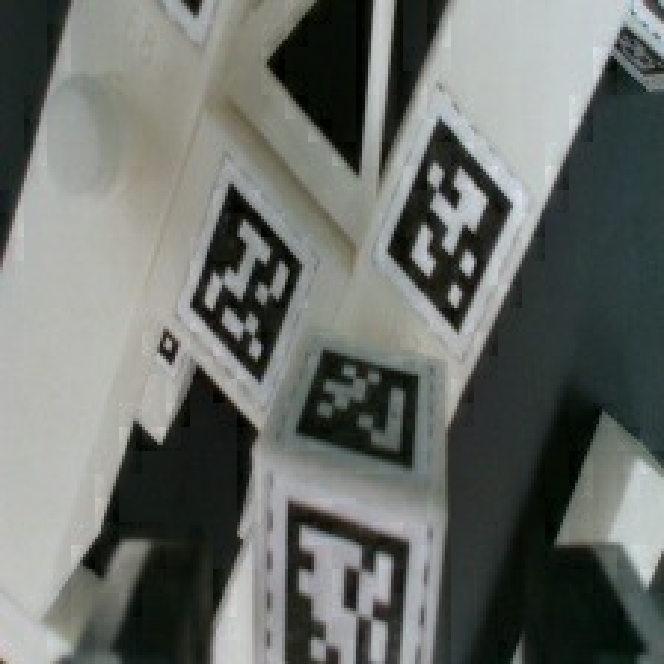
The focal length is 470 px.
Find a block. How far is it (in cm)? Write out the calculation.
Pixel: (348, 529)
Edge pixels: (256, 500), (443, 500)
Size in pixels = 443 - 256 = 187 px
True size: about 3.1 cm
Depth = focal length * true size / size in pixels = 470 * 3.1 / 187 = 7.8 cm
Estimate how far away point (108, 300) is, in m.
0.114
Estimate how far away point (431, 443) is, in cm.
8.5
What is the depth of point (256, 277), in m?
0.112
